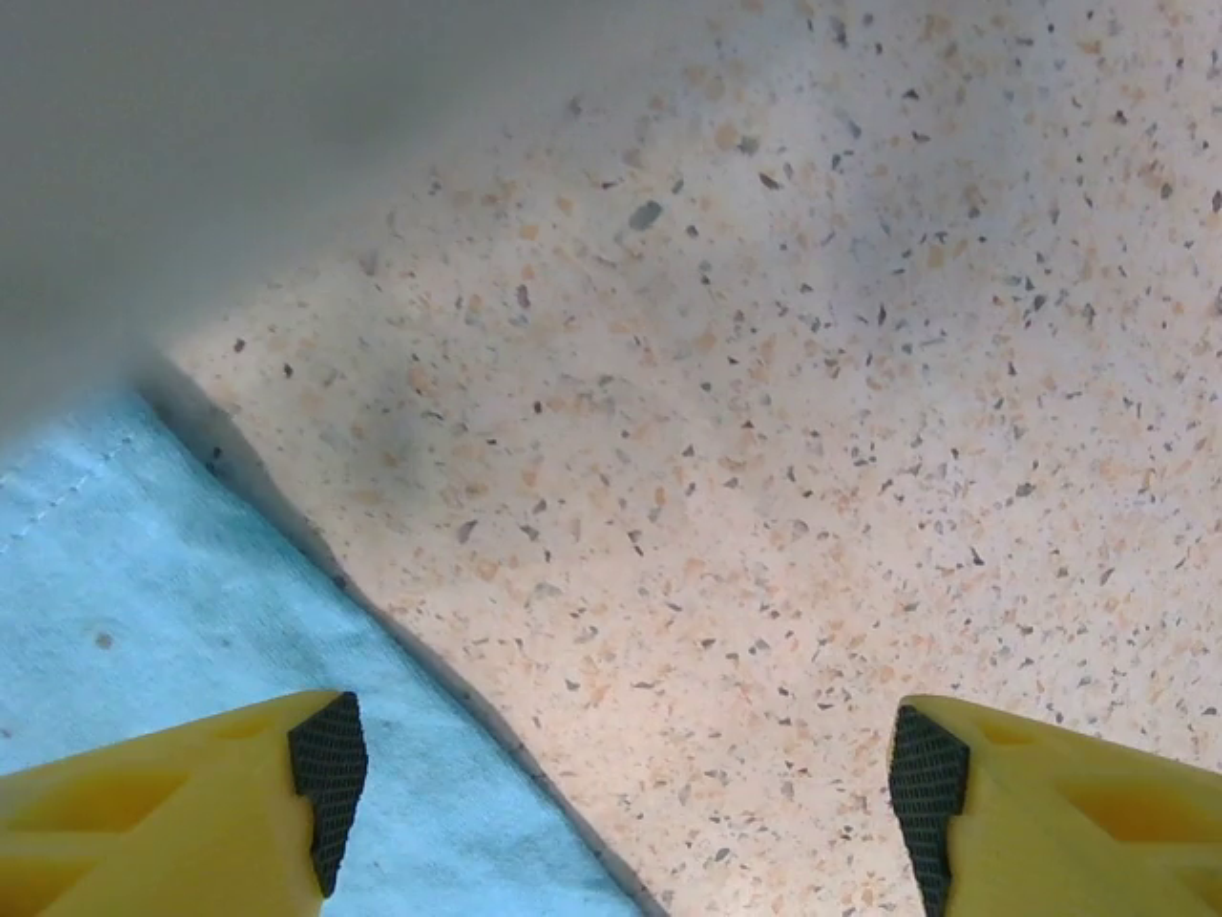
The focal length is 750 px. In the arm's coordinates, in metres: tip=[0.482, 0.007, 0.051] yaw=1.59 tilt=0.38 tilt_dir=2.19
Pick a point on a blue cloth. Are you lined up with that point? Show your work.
Blue cloth: pixel (159, 610)
Where the gripper would land: (555, 604)
Error right in the picture ≈ -0.061 m
Error up in the picture ≈ 0.006 m
Picture right, in the arm's axes = (cos(yaw), sin(yaw)) = (cos(1.59), sin(1.59)) = (-0.019, 1.000)
Picture up, in the arm's axes = (-sin(yaw), cos(yaw)) = (-1.000, -0.019)
Move = error right × picture right + error up × picture up = -0.061 × (-0.019, 1.000) + 0.006 × (-1.000, -0.019) = (-0.005, -0.061) m
Target = tip + move = (0.482, 0.007) + (-0.005, -0.061) = (0.477, -0.054) m
Distance to move = √((-0.005)² + (-0.061)²) = 0.061 m
Lined up (within 0.02 m)? 0.061 ≥ 0.02, so no
